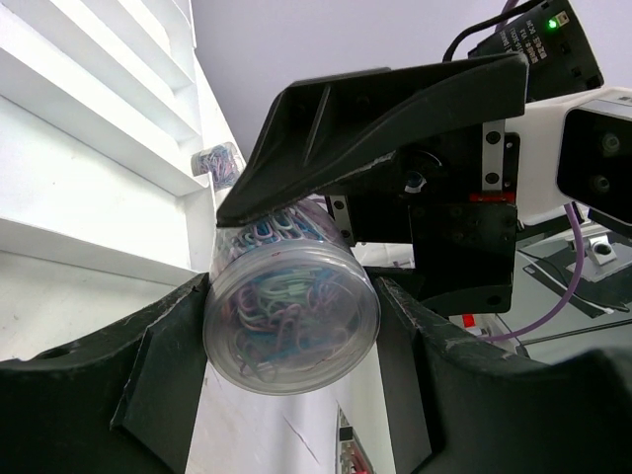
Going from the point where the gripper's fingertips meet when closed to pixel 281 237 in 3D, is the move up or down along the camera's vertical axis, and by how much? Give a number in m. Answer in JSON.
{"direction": "up", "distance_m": 0.018}

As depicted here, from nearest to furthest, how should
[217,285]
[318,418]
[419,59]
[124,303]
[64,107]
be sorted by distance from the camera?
[217,285]
[64,107]
[124,303]
[419,59]
[318,418]

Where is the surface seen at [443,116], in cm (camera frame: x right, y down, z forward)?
(5.0, -4.6, 14.2)

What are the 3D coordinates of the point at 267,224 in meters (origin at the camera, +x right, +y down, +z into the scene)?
(-0.015, -0.006, 0.140)

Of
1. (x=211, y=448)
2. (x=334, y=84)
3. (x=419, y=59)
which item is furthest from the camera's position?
(x=419, y=59)

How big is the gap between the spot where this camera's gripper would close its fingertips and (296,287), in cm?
2.2

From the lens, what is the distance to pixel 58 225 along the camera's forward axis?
0.28m

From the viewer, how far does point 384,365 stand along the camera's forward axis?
0.13 meters

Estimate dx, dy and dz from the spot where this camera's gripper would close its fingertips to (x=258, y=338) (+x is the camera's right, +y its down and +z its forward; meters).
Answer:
(-0.012, 0.016, -0.019)

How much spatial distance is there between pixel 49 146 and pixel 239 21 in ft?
1.61

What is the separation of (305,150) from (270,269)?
0.05 meters

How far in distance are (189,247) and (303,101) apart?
0.32m

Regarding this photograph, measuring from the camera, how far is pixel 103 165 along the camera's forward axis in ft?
1.14

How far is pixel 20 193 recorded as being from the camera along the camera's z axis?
0.26 meters

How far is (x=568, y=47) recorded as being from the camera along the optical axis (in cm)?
19.1

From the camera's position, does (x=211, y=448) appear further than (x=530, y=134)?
Yes

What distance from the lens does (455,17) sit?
25.91 inches

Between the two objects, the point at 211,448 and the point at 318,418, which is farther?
the point at 318,418

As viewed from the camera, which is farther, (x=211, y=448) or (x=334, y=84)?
(x=211, y=448)

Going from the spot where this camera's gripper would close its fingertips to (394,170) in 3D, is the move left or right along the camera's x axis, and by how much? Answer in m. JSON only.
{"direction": "right", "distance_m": 0.046}

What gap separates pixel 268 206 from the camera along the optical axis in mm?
132

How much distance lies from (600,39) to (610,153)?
62.3 centimetres

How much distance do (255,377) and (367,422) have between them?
3.815 ft

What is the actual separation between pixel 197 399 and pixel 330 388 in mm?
819

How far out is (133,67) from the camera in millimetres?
434

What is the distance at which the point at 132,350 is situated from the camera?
81 millimetres

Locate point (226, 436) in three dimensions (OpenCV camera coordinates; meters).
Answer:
(-0.090, 0.215, 0.422)
